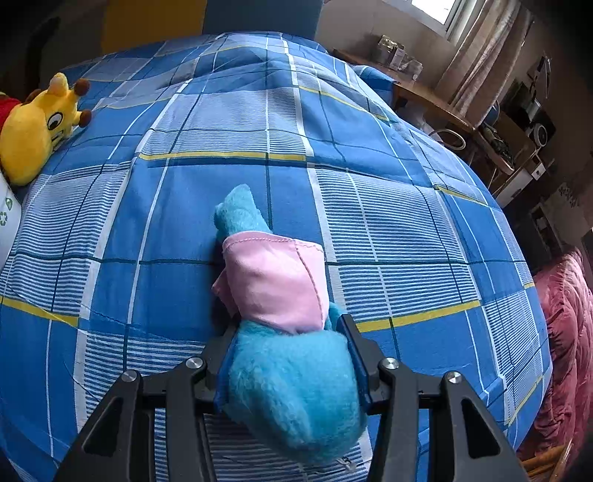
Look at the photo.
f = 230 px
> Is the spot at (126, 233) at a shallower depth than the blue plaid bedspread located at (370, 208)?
Yes
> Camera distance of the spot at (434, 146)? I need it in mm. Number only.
319
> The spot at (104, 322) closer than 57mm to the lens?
No
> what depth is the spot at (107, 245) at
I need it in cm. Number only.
12.4
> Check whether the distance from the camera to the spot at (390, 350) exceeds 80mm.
Yes
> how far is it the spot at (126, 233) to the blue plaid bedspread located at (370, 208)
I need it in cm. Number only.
20.1
